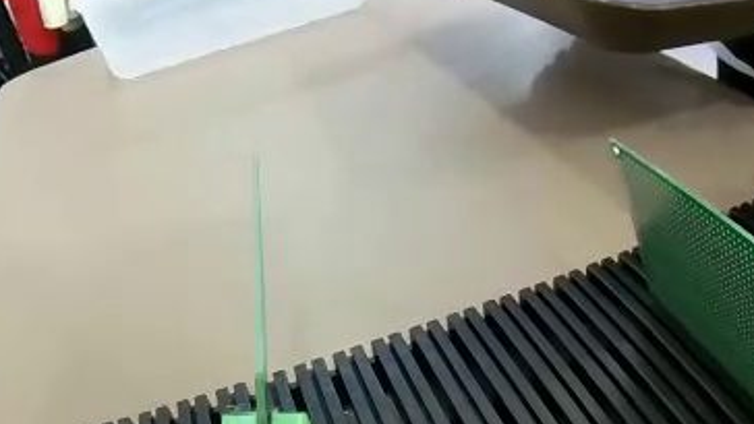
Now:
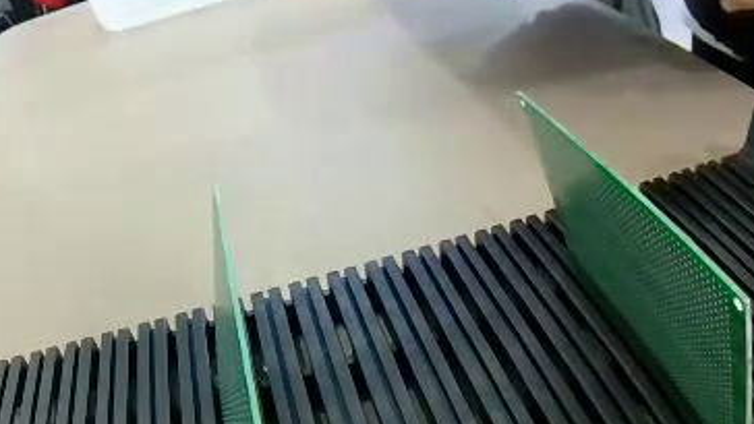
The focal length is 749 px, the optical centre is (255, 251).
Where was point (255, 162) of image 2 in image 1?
[302, 211]
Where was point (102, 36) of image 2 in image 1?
[115, 85]
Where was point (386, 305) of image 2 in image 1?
[476, 356]
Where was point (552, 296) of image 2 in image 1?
[639, 338]
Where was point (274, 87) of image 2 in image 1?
[306, 133]
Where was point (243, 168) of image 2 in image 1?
[290, 218]
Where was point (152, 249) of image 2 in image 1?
[208, 306]
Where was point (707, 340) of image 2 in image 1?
out of view
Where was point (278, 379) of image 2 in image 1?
out of view
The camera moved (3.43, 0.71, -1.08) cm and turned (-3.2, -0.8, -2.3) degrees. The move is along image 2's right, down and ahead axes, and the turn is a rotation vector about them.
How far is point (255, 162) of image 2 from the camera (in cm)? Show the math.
Same point in image 1: (302, 211)
Lens distortion: small
Corrected for the turn = (302, 211) rotated by (3.2, 0.8, 2.3) degrees = (315, 171)
Parallax in x = 315 - 255 = 60 px
Pixels from centre = 315 - 255 = 60 px
Depth = (focal length * move right - pixels from centre * move ahead) / parallax = (749 * 3.43 - 60 * (-1.08)) / 60 = (2569.07 - (-64.8)) / 60 = 2633.87 / 60 = 43.9 cm
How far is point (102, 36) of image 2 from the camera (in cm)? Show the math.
Same point in image 1: (115, 85)
Lens distortion: too large to triangulate
Depth by eye ~ 78.7 cm
